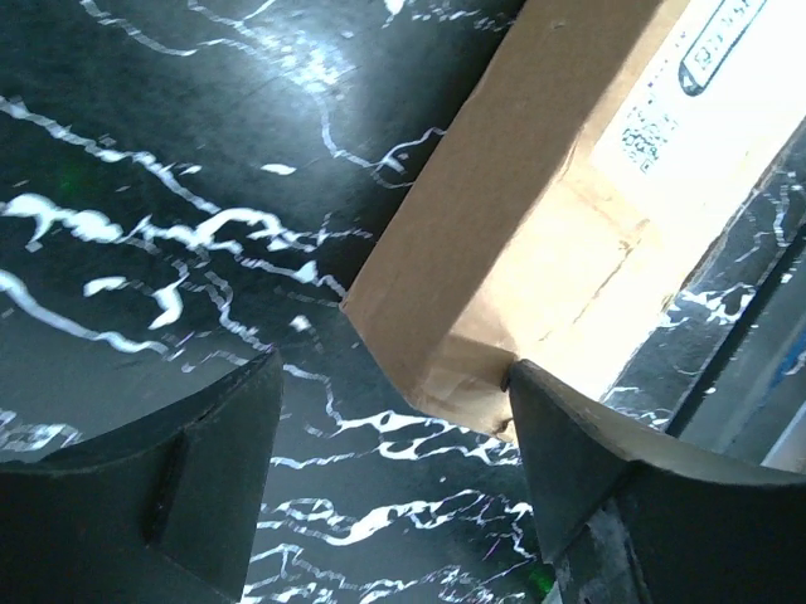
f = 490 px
Q: Measure the sideways offset of the white label from the jaws. Roughly is fine.
A: Right by 88 millimetres.
Q: Give the lateral move that would center the gripper on the box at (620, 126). Roughly is fine.
A: Right by 58 millimetres.
